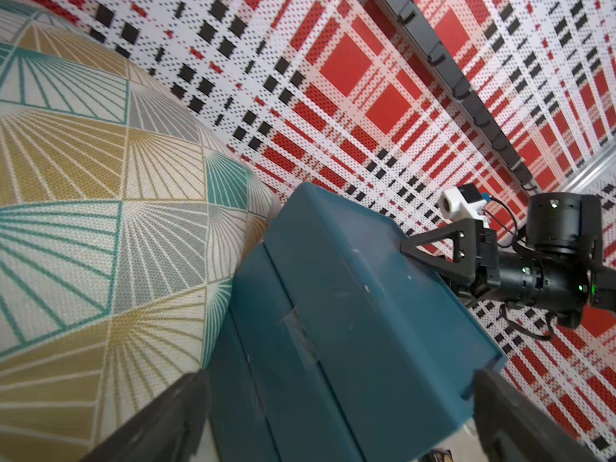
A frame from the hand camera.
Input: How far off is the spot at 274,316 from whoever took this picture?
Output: 24.6 cm
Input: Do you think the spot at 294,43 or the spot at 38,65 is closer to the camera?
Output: The spot at 38,65
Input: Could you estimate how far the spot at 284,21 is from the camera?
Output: 44.2 cm
